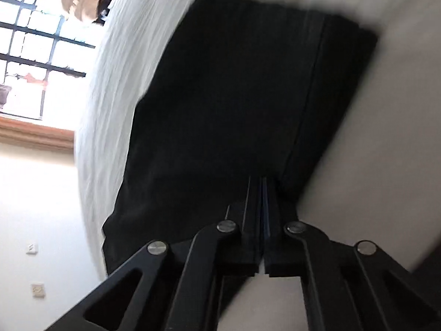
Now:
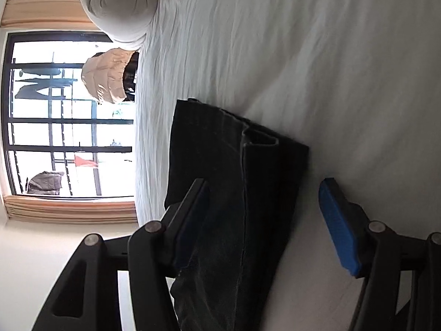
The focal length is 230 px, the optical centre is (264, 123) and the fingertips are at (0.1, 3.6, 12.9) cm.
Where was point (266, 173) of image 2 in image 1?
[344, 47]
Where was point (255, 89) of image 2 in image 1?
out of view
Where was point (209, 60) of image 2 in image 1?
out of view
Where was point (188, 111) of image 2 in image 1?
[214, 1]
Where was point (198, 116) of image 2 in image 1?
[229, 4]
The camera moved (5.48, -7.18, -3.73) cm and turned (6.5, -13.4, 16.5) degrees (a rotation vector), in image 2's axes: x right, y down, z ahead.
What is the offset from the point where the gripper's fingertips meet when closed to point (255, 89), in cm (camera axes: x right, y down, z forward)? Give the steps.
In image 1: out of view, so can't triangulate
Depth by eye ≈ 18.1 cm
Right of the camera = (x - centre x) · depth / focal length = (255 - 264) · 18.1 / 230 = -0.7 cm
Down from the camera = (y - centre y) · depth / focal length = (89 - 123) · 18.1 / 230 = -2.7 cm
Offset = (right, down, depth) - fingertips = (-0.7, -2.7, 18.1) - (0.1, 3.6, 12.9) = (-0.8, -6.3, 5.2) cm
Between the fingers? no
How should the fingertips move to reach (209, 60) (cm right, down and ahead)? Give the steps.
In image 1: out of view, so can't triangulate
Depth by eye ≈ 25.8 cm
Right of the camera ≈ -6.4 cm
Down from the camera ≈ -7.3 cm
Offset = (right, down, depth) - fingertips = (-6.4, -7.3, 25.8) - (0.1, 3.6, 12.9) = (-6.5, -10.9, 12.9) cm
Between the fingers? no
